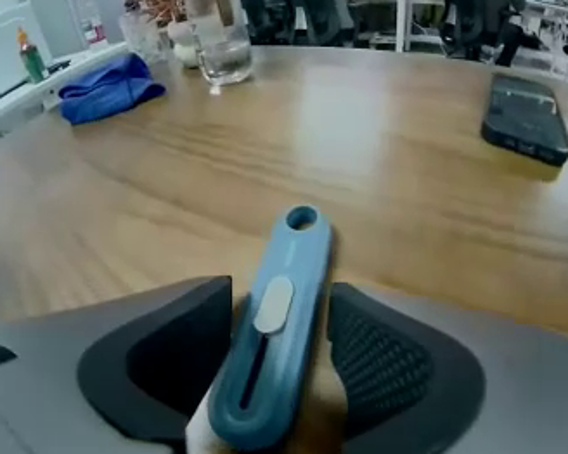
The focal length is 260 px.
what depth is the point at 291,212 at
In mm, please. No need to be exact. 136mm
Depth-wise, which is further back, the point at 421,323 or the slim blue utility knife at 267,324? The slim blue utility knife at 267,324
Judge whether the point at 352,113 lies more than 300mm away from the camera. No
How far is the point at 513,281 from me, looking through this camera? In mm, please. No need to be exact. 104mm
